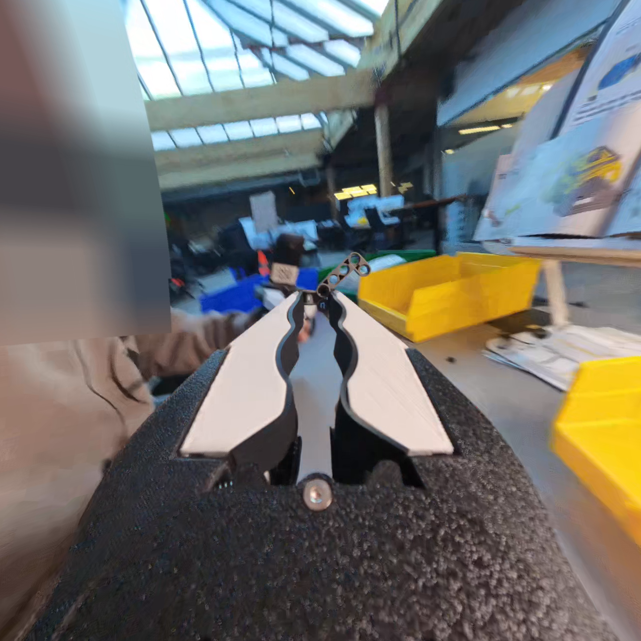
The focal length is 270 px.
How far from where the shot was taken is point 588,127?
0.987 feet

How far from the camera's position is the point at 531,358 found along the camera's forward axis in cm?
36.0

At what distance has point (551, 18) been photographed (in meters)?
3.26

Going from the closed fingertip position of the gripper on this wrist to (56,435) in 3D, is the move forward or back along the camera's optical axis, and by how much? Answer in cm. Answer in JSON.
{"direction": "forward", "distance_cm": 8.5}

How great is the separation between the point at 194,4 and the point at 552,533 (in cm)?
661.0

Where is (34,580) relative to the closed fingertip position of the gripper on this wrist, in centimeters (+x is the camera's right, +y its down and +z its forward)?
(-21.0, 20.5, 4.4)

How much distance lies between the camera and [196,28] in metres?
4.29

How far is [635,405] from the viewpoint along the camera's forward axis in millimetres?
203

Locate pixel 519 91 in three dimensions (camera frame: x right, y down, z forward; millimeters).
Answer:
(3144, -3613, 4246)

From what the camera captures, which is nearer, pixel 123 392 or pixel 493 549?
pixel 493 549

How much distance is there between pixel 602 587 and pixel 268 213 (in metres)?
2.58

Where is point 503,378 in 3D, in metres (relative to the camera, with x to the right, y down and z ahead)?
(0.242, 0.077, 0.356)

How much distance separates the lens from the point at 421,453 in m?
0.06

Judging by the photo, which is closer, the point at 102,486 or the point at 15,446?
the point at 102,486

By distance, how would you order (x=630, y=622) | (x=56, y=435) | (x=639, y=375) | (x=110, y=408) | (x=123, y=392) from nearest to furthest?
(x=630, y=622) < (x=639, y=375) < (x=56, y=435) < (x=110, y=408) < (x=123, y=392)

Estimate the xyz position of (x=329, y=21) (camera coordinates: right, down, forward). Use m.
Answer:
(0.137, -4.804, 4.326)

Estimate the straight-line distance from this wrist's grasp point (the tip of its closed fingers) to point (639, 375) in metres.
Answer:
0.24

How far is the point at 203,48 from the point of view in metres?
4.47

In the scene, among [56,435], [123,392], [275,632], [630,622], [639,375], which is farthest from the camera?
[123,392]

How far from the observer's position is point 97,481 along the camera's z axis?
0.25m

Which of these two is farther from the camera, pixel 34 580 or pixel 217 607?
pixel 34 580

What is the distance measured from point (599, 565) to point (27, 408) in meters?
0.43

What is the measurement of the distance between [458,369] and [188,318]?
437 mm

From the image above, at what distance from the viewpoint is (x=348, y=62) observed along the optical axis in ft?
16.33

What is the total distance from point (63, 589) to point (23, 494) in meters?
0.26

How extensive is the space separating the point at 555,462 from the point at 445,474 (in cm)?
27.1

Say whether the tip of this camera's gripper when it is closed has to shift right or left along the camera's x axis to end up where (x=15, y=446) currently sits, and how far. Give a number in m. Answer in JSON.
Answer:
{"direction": "left", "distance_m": 0.236}
